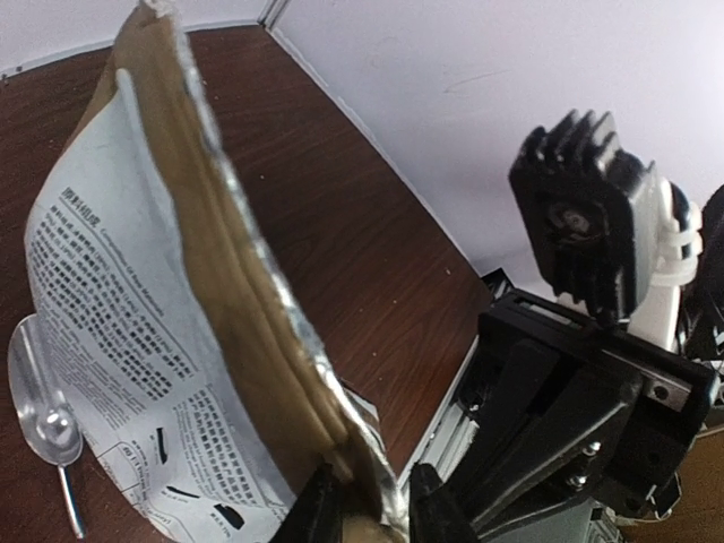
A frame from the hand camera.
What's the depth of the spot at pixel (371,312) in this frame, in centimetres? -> The spot at pixel (371,312) sits about 48.8 cm away.
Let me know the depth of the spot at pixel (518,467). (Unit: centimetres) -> I'd say 9.9 cm.
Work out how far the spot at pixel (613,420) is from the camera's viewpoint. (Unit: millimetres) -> 99 mm or so.
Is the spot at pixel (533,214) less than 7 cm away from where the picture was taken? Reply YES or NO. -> NO
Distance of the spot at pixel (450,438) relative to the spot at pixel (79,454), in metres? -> That's roughly 0.437 m.
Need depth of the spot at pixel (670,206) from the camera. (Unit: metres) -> The spot at pixel (670,206) sits about 0.085 m away.
